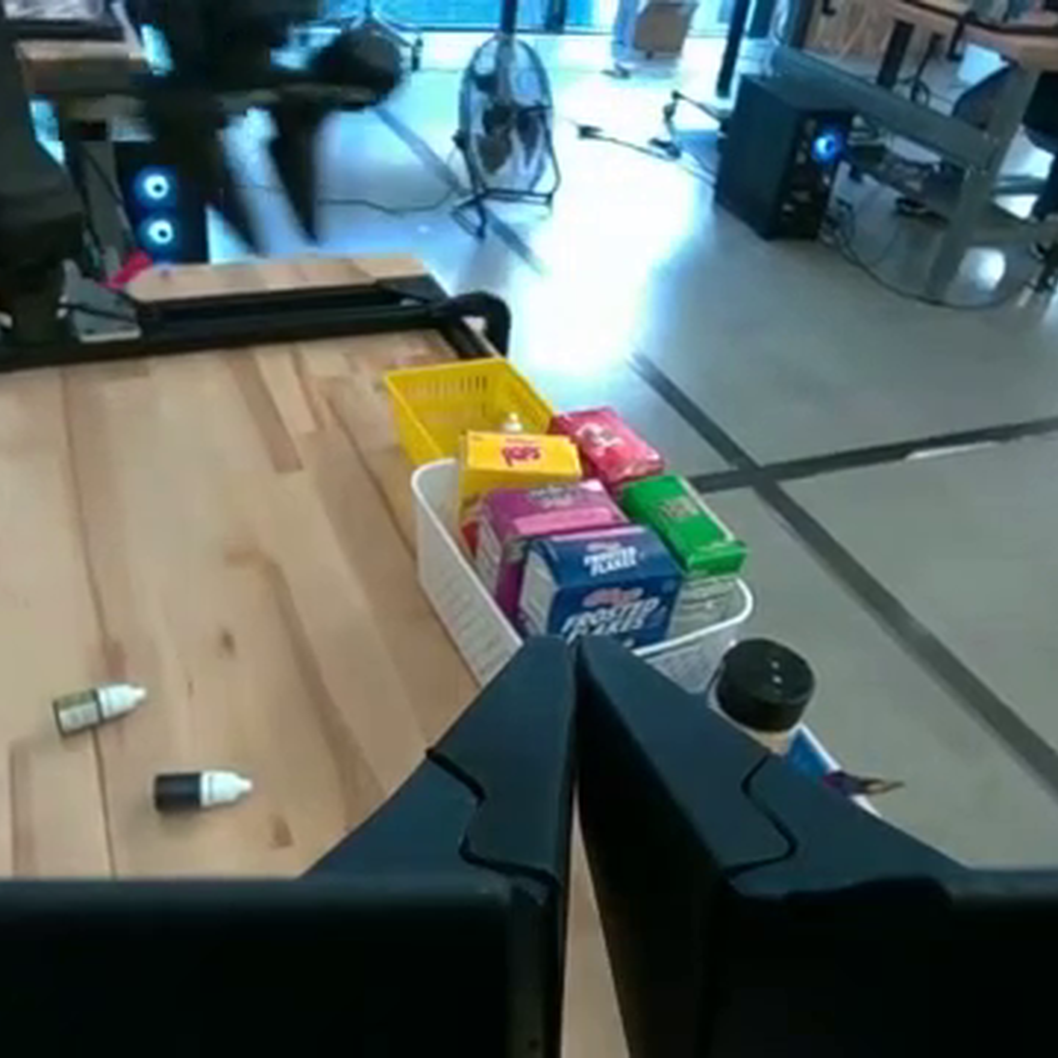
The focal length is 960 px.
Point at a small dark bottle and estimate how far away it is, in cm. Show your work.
Pixel: (762, 686)
Endpoints: (720, 670), (805, 712)
Apparent span = √((805 - 720)² + (712 - 670)²) = 95 px
Real span ≈ 4.4 cm
Distance = focal length · real span / apparent span = 960 · 4.4 / 95 = 44.5 cm
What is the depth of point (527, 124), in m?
3.405
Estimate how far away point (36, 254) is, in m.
0.754
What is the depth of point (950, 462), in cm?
245.6
